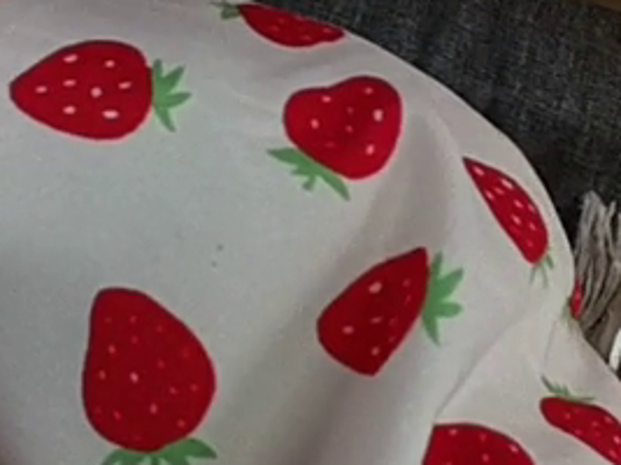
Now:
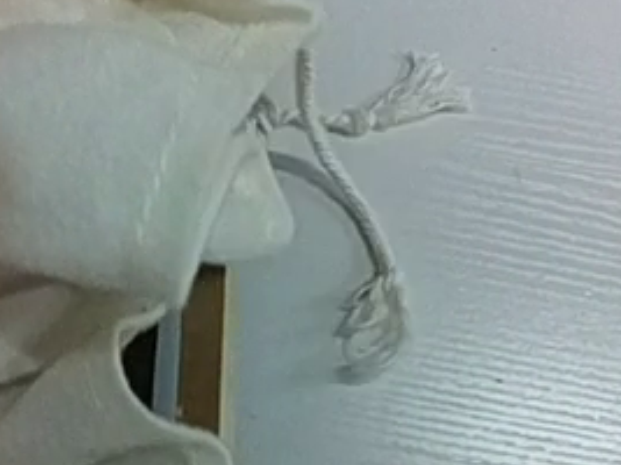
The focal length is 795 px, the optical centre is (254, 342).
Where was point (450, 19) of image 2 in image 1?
out of view
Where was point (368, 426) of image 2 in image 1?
out of view
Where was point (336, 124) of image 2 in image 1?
hidden
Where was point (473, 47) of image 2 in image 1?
out of view
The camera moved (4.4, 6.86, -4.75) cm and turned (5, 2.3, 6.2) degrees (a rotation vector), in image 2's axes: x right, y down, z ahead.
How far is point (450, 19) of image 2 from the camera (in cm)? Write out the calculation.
In image 1: out of view, so can't triangulate
Depth ≈ 28.9 cm
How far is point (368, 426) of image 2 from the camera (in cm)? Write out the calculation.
In image 1: out of view, so can't triangulate
Depth ≈ 26.1 cm
